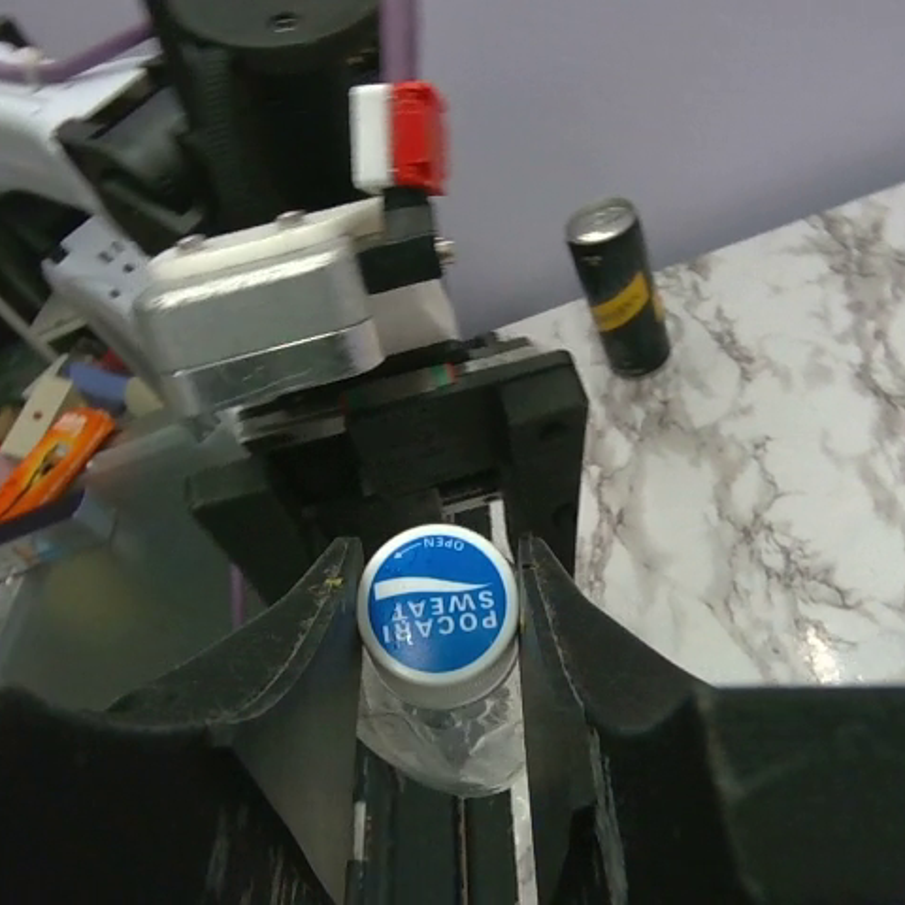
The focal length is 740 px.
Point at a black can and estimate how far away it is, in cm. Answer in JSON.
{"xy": [606, 240], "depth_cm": 53.1}
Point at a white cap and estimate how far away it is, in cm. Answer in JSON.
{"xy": [438, 602], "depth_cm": 12.3}
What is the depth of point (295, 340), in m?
0.134
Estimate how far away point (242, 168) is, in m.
0.195
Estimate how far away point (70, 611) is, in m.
0.730
